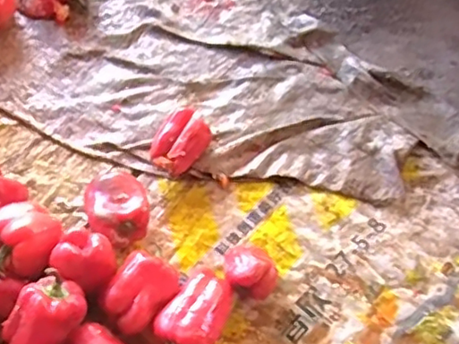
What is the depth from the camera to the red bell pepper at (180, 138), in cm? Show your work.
Opposite edges: (200, 115), (160, 167)
True size across the line of sight ≈ 10.3 cm
Apparent size = √((200 − 160)² + (167 − 115)²) = 66 px
Focal length ≈ 610 px
Distance from the camera = focal length × true size / apparent size = 610 × 10.3 / 66 = 95.2 cm
